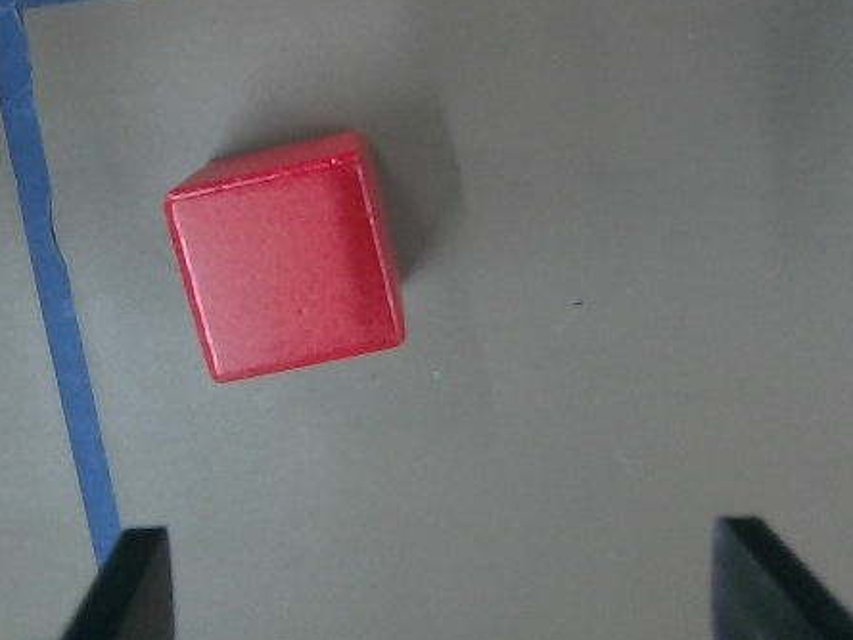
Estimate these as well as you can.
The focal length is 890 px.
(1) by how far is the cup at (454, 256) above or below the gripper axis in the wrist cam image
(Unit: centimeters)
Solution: The camera can't see the cup from here.
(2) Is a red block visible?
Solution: Yes
